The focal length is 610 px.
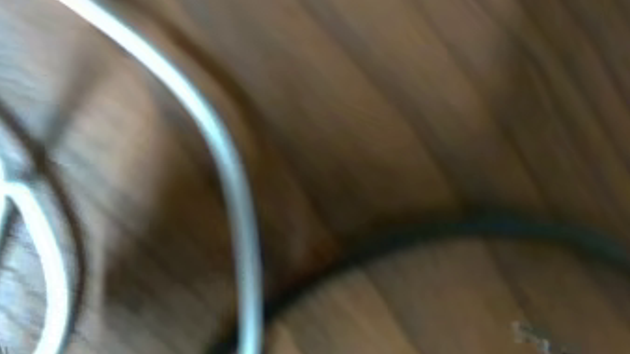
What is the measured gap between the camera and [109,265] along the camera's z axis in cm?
11.7

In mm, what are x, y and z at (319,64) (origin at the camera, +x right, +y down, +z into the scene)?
(1, -21, 117)

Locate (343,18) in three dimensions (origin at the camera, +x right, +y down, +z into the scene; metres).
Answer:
(0.005, -0.030, 0.116)

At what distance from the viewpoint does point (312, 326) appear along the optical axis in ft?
0.424

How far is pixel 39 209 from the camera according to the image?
11.1 cm

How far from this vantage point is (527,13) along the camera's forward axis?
0.123 m

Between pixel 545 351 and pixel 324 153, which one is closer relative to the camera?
pixel 324 153

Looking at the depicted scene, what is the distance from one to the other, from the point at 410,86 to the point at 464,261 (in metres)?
0.040

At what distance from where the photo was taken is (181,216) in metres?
0.118

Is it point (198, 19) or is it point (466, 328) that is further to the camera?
point (466, 328)

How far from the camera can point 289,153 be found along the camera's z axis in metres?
0.120

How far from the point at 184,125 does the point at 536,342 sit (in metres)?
0.093

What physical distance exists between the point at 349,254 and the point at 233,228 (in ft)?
0.082

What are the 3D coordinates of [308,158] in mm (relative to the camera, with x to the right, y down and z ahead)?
(-2, -3, 120)

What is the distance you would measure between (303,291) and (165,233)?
0.031m

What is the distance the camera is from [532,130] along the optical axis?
5.07 inches

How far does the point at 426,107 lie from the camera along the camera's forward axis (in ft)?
0.404

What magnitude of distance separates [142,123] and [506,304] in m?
0.088

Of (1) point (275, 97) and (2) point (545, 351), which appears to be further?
(2) point (545, 351)

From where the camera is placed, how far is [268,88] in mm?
116
